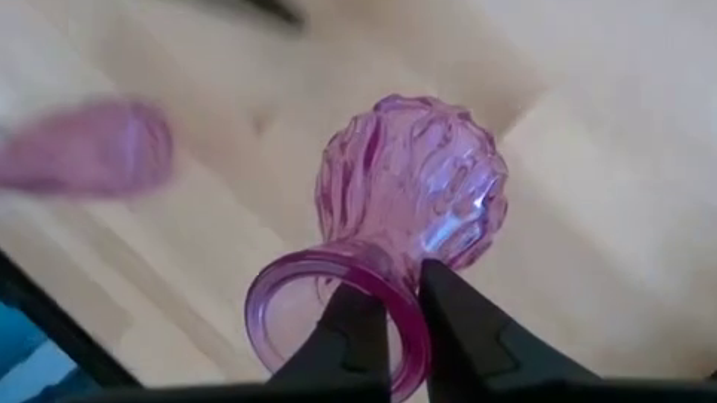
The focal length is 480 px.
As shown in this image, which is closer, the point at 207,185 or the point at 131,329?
the point at 207,185

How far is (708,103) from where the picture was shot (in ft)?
0.84

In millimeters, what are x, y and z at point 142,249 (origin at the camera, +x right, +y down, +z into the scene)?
(-160, 35, 354)

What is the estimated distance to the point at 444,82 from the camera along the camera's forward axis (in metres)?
0.28

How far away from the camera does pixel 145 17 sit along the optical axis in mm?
314

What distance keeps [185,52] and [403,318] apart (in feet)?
0.93

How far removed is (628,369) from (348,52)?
258 mm

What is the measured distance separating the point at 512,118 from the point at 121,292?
1.010 ft

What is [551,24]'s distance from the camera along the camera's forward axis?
26.5 centimetres

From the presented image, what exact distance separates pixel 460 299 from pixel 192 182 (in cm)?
28.3

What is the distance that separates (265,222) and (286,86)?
0.298 ft

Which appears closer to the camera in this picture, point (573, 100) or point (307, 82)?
point (573, 100)

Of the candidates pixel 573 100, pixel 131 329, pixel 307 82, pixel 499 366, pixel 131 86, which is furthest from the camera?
pixel 131 329

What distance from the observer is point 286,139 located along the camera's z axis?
0.31 m

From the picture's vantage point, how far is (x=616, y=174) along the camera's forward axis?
0.898ft

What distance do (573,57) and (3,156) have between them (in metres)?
0.30

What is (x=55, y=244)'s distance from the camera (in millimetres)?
370

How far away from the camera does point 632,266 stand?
0.927 ft

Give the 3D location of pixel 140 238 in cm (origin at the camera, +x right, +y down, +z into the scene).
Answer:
(-16.1, 2.7, 35.2)

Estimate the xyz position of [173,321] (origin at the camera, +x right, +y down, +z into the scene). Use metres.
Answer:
(-0.141, 0.091, 0.363)

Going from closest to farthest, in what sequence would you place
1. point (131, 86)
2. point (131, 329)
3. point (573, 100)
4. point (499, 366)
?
point (499, 366), point (573, 100), point (131, 86), point (131, 329)

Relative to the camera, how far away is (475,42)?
275mm

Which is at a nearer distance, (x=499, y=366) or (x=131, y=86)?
(x=499, y=366)
